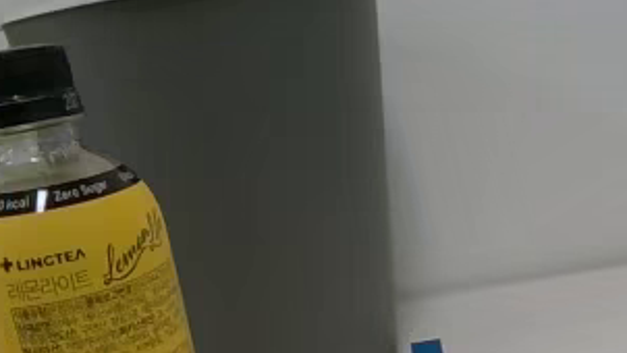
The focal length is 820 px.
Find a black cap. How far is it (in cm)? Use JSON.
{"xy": [15, 86], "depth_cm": 22.4}
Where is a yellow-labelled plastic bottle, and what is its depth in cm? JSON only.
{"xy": [69, 293], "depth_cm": 22.4}
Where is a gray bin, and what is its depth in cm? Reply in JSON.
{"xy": [260, 136], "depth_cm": 37.8}
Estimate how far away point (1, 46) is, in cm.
54.3
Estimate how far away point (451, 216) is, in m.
0.59
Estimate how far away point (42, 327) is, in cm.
22.4
